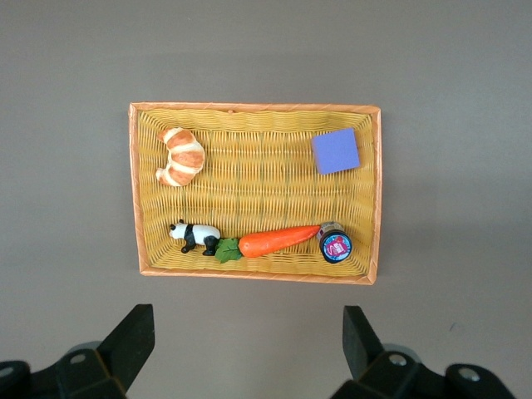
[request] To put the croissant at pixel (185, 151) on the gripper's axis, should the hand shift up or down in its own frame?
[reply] up
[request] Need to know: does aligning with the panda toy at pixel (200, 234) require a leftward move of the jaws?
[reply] Yes
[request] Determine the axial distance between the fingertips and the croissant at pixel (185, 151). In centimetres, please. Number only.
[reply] 37.0
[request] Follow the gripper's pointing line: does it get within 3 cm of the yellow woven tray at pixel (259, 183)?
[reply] No
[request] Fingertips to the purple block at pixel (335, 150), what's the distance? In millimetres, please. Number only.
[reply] 378
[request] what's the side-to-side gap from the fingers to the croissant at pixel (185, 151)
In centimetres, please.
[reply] left: 12.5
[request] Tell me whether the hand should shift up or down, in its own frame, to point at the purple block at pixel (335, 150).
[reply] up
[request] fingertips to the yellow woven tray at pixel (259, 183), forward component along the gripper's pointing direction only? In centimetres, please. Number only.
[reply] 41.4
